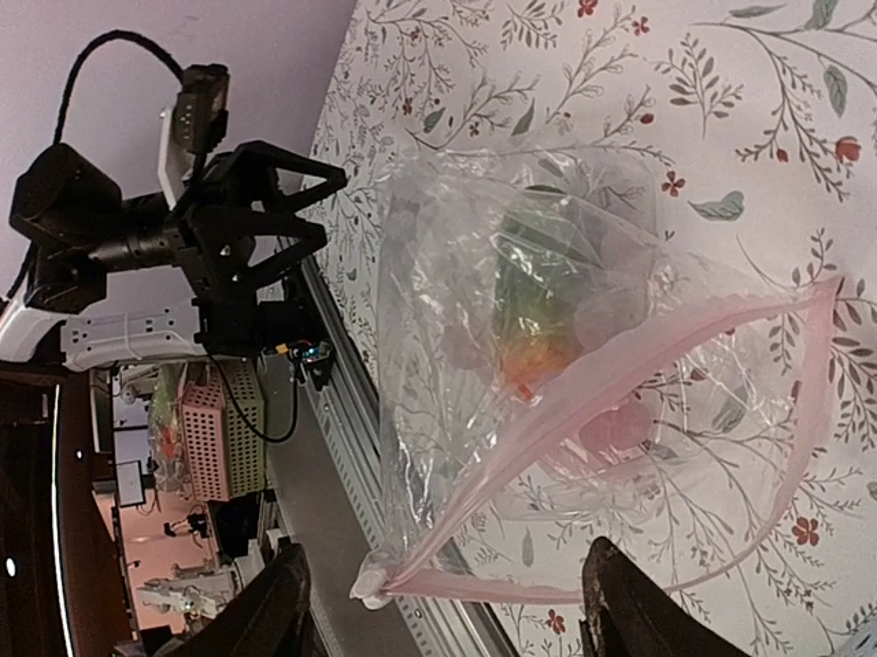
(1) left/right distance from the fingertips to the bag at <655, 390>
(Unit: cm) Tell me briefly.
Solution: 10.7cm right, roughly.
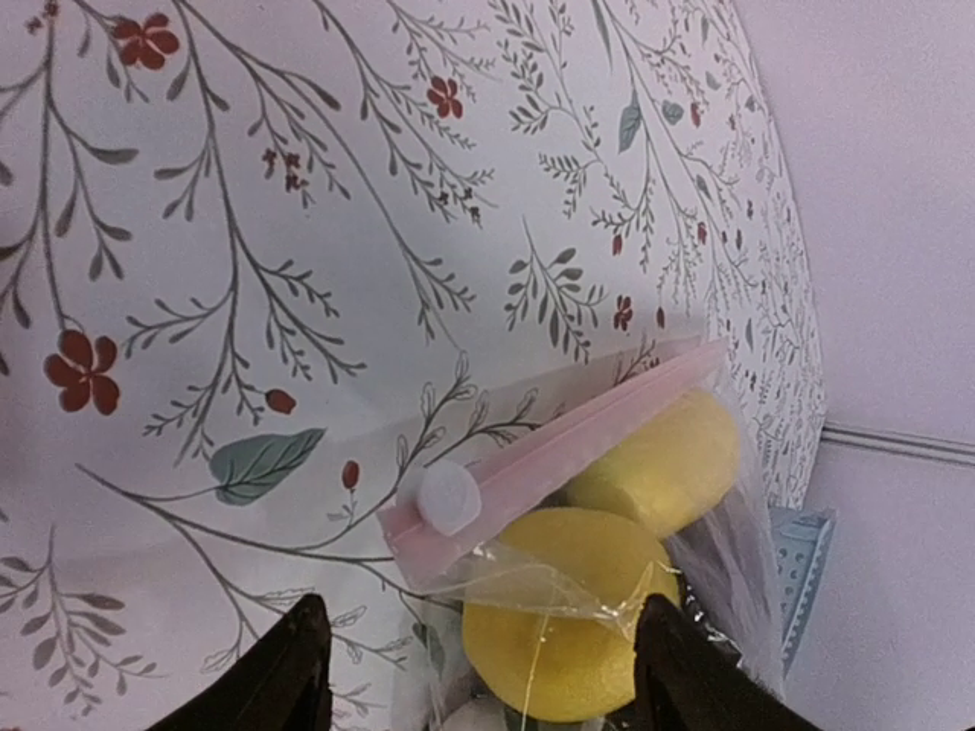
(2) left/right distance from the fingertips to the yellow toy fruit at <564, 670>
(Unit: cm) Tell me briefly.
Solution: 2.3cm right, roughly.
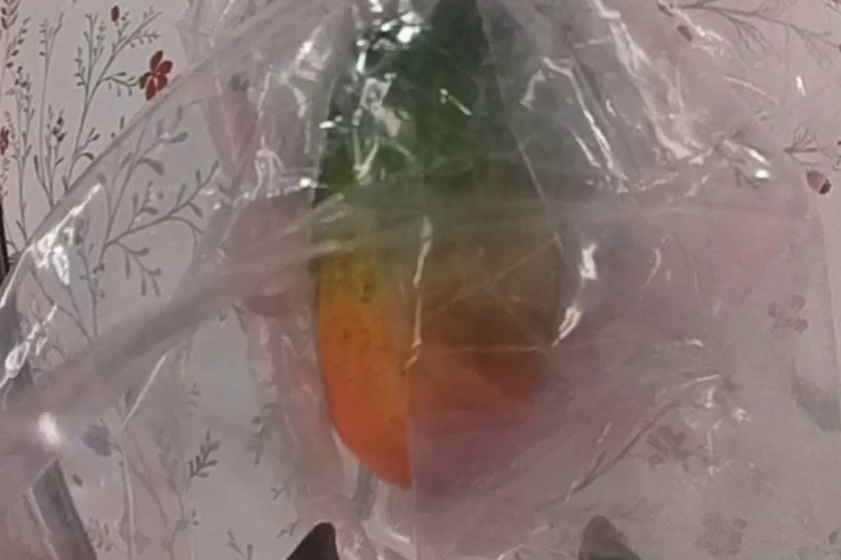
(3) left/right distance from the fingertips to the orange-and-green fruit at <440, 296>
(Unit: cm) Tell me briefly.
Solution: 0.4cm left, roughly.
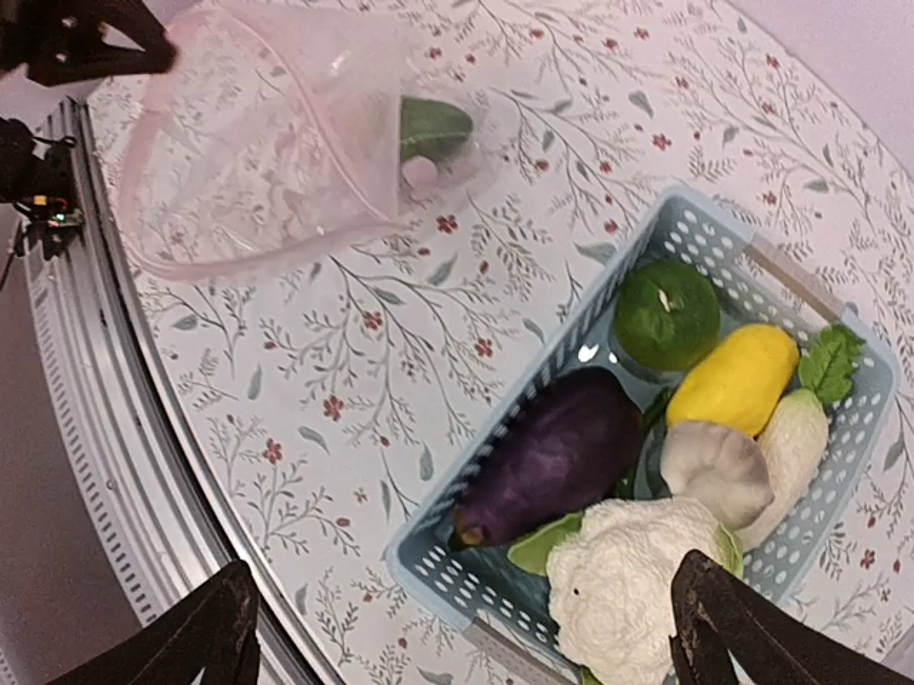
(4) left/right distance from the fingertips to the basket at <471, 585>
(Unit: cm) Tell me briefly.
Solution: 0.8cm right, roughly.
